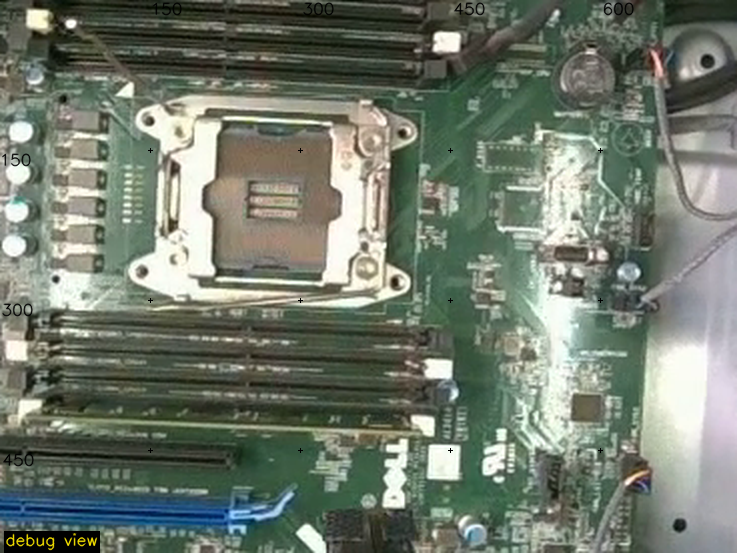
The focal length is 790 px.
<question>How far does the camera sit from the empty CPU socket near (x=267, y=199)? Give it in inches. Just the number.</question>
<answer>11.4</answer>
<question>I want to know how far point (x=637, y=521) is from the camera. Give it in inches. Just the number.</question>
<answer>12.4</answer>
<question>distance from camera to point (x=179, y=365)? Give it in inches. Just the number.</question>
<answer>11.3</answer>
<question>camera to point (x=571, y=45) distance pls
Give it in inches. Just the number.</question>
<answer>11.9</answer>
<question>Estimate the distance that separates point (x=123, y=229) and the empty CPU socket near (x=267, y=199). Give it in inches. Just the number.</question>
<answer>2.1</answer>
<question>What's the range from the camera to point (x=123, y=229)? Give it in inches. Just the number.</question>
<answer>11.3</answer>
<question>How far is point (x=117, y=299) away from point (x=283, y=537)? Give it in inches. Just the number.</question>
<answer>4.3</answer>
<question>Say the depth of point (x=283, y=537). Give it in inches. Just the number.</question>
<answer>11.6</answer>
